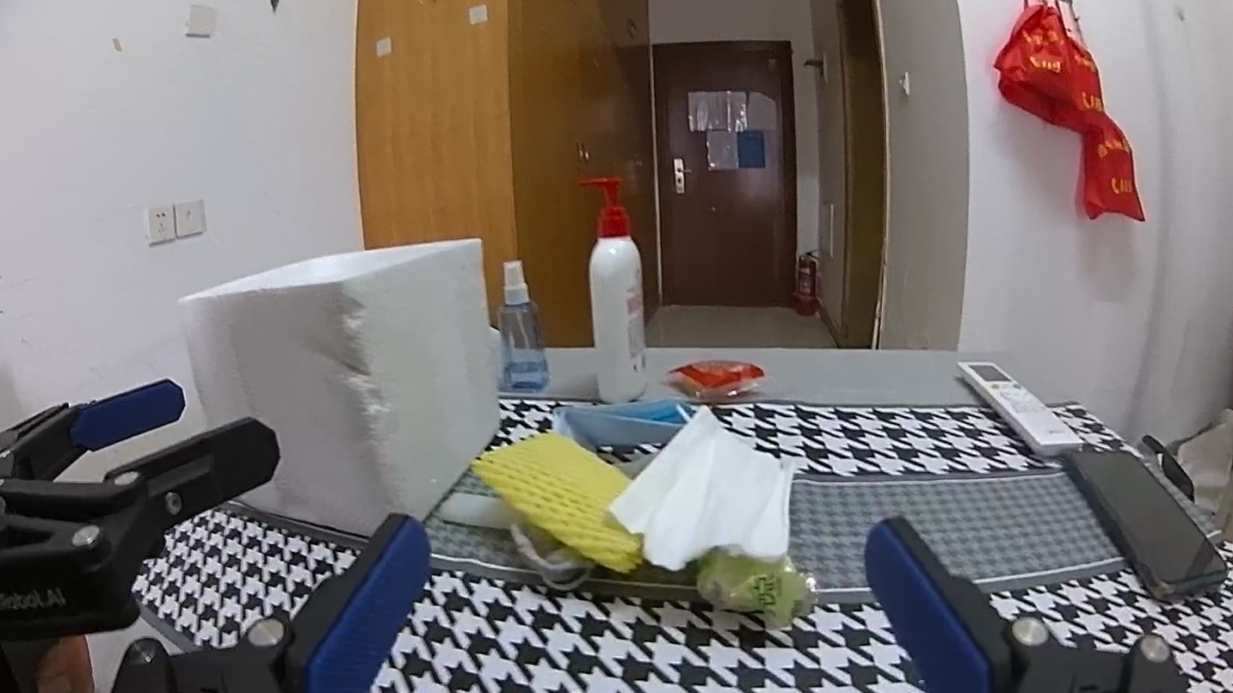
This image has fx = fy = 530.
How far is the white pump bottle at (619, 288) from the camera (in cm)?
46.0
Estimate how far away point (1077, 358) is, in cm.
117.8
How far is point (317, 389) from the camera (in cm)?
25.1
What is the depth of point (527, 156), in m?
1.513
